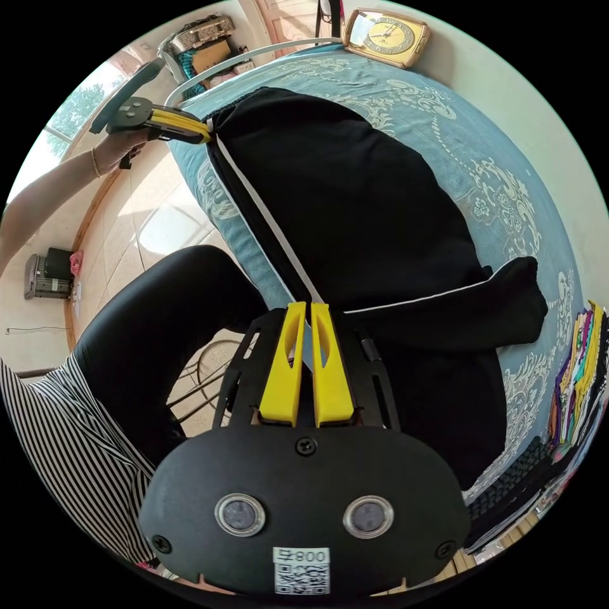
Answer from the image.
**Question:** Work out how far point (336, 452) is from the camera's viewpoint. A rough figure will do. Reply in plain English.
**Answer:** Relative to the camera, point (336, 452) sits at a depth of 4 centimetres.

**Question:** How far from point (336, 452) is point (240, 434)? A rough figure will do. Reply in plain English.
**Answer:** Between point (240, 434) and point (336, 452), the distance is 3 centimetres.

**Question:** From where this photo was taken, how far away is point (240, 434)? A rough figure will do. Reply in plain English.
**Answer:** The z-distance from the camera to point (240, 434) is 5 centimetres.

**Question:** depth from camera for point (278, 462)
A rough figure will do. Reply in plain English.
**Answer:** The camera sees point (278, 462) at a depth of 4 centimetres.

